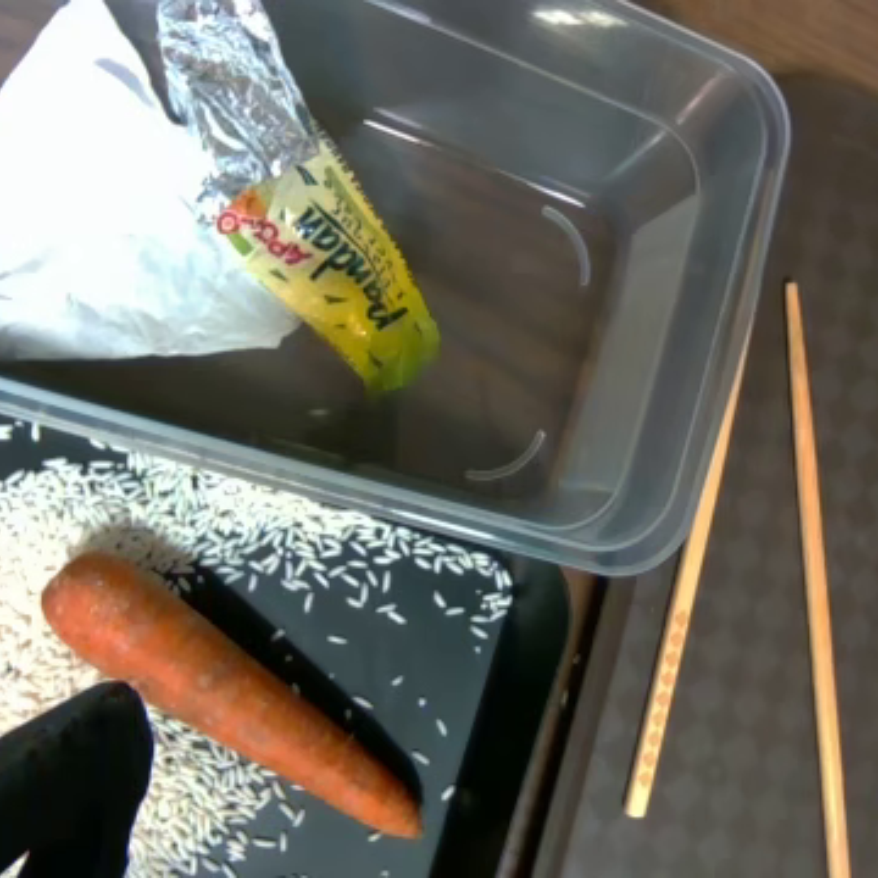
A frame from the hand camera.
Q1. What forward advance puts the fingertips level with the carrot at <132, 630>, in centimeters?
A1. 10.3cm

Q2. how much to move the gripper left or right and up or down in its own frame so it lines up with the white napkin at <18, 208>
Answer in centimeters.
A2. 14.9cm left; 3.2cm up

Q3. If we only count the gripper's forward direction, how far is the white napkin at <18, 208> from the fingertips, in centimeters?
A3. 16.7cm

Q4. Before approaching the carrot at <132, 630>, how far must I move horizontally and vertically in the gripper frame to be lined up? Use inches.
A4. 4.3in left; 2.8in down

